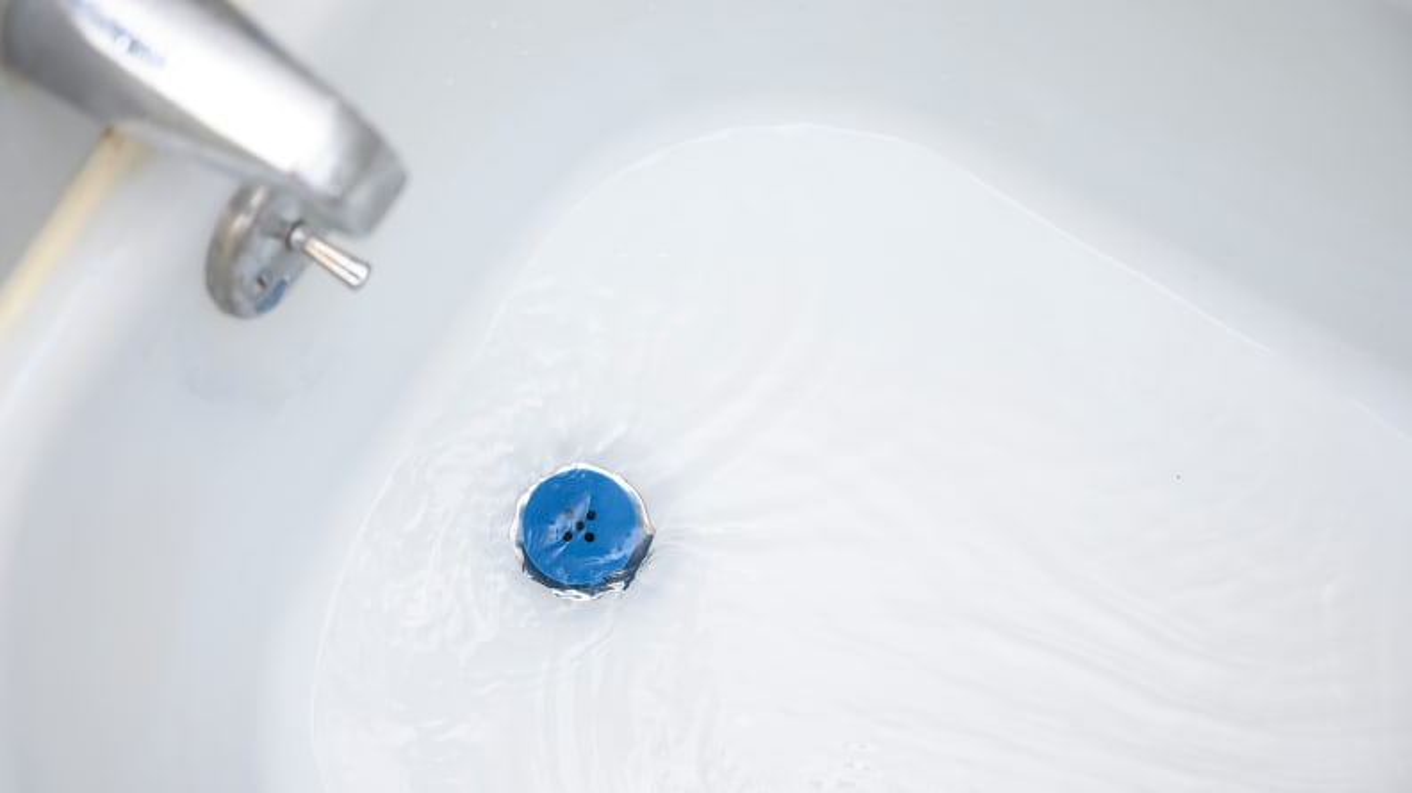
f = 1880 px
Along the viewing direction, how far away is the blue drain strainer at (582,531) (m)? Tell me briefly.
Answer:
Depth: 0.954 metres.
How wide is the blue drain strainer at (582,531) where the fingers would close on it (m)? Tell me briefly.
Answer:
About 0.070 metres.
